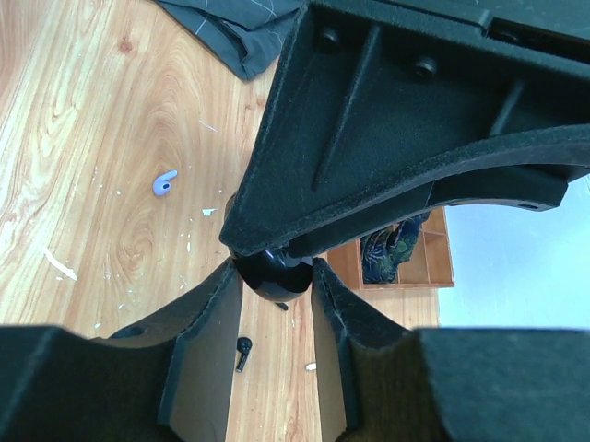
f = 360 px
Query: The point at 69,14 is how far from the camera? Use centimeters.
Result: 30.7
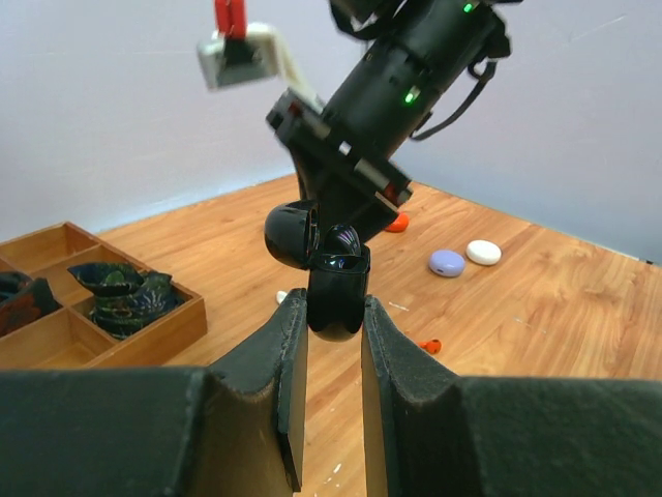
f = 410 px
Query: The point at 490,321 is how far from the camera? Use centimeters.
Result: 48.2
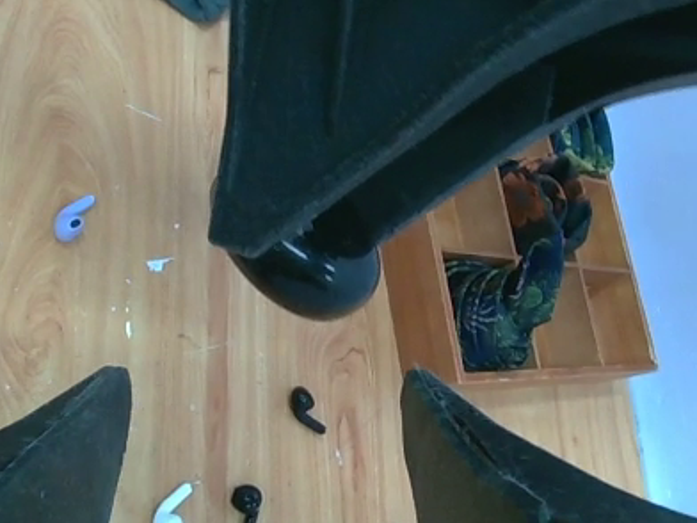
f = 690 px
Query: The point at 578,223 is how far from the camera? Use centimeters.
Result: 56.4
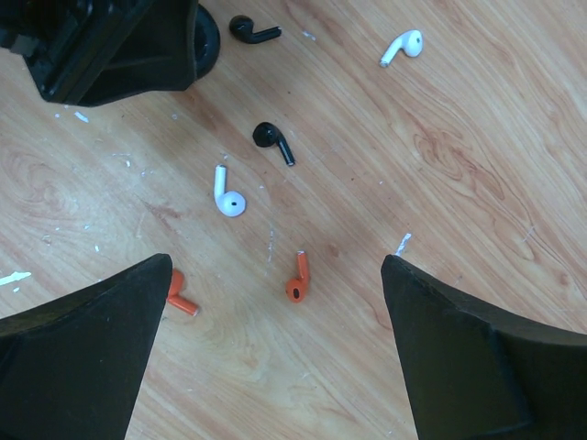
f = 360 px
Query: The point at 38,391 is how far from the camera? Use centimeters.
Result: 7.3
